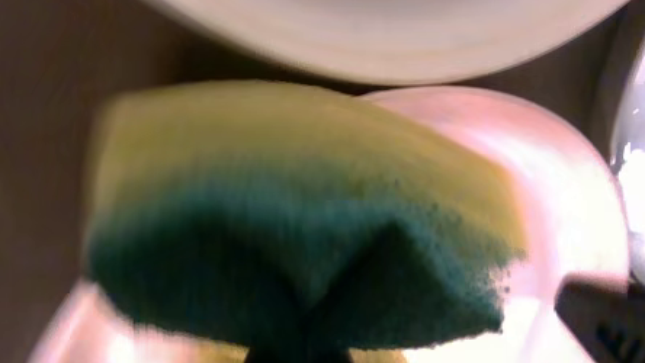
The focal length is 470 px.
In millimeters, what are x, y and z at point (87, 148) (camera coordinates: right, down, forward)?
(-51, -7, 100)

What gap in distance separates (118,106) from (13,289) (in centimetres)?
4.9

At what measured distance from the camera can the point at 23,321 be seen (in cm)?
10.8

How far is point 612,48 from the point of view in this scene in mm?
151

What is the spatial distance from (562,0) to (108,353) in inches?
5.84

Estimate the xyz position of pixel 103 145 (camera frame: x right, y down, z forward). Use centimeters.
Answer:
(-4.7, -0.8, 9.9)

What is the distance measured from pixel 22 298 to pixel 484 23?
129 millimetres

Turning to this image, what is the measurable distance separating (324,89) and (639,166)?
132 mm

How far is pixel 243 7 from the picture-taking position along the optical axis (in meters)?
0.10

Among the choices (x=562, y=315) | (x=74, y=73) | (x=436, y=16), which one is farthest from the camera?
(x=562, y=315)

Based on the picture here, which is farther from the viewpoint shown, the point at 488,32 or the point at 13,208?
the point at 488,32

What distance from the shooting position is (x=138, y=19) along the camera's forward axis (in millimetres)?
95

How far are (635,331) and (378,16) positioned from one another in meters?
0.13

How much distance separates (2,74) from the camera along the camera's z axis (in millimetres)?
89

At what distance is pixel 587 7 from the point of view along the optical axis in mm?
123

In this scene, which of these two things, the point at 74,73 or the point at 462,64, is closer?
the point at 74,73

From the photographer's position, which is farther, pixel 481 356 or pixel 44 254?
pixel 481 356

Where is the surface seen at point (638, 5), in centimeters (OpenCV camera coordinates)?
(9.8, -5.5, 14.9)

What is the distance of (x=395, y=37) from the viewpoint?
112mm

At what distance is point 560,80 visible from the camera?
0.15 metres

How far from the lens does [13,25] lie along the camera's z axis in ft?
0.28

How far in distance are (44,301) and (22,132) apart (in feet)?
0.14

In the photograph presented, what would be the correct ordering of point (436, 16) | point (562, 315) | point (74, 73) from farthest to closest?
point (562, 315) > point (436, 16) > point (74, 73)
